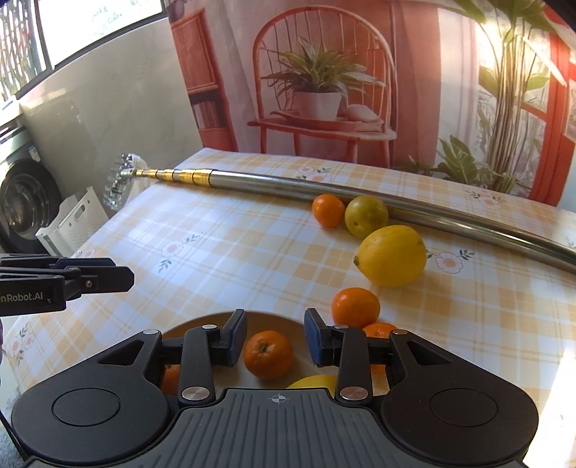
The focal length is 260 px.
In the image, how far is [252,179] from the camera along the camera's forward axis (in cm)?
37.4

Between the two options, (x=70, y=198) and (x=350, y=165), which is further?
(x=70, y=198)

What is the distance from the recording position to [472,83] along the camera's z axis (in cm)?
38.9

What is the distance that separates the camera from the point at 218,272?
28.3 cm

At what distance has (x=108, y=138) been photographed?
1.05m

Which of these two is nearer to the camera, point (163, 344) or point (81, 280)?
point (163, 344)

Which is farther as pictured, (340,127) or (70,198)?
(70,198)

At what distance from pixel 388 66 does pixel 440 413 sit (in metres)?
0.68

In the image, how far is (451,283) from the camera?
0.722 feet

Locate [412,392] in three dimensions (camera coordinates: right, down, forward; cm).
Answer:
(3.3, 3.4, 5.3)

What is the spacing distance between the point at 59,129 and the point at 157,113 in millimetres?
561

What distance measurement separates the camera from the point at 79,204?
0.93 metres

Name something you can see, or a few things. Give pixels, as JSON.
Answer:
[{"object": "washing-machine door", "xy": [25, 205]}]

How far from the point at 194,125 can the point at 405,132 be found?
93.9 cm

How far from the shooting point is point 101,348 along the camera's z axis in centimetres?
22.5

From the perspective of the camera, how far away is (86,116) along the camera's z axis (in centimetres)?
94.4

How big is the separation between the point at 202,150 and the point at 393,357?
0.63 metres

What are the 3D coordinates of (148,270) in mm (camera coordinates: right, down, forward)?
(-156, 23, 303)
